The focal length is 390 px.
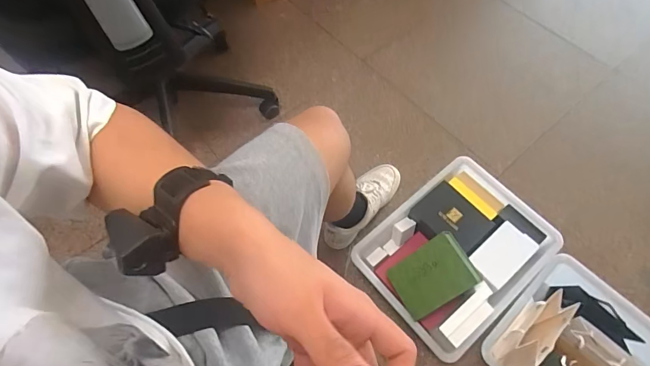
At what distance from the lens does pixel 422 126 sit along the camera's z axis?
127.9 centimetres

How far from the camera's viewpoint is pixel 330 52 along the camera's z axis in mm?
1442

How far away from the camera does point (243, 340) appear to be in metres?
0.44

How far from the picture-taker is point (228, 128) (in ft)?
4.30

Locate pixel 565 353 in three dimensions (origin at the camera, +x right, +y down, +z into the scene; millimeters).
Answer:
(509, 360, 821)

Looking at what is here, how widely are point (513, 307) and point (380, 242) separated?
345 millimetres

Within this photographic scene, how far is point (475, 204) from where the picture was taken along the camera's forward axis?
100.5 centimetres

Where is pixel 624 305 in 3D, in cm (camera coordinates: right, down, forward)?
(68.2, 27.7, 87.7)

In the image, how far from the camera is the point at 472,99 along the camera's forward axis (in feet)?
4.40

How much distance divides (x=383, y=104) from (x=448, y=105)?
0.742 ft

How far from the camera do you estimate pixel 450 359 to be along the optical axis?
2.742 ft

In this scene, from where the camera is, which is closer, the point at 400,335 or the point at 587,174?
the point at 400,335

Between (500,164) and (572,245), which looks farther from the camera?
(500,164)

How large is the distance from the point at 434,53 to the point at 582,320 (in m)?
1.03

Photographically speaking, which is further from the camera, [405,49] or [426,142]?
[405,49]

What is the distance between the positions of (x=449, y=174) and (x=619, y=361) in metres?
0.53

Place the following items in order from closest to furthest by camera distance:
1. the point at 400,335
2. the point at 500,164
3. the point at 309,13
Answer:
the point at 400,335 → the point at 500,164 → the point at 309,13

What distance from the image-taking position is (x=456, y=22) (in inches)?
59.85

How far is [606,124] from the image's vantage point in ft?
4.13

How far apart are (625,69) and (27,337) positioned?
160.1cm

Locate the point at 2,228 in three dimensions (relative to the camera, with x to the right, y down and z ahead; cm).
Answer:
(-20.0, 2.8, 24.8)

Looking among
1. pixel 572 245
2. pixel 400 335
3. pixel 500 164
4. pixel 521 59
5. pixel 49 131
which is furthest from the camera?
pixel 521 59

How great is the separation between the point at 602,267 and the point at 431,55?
898mm
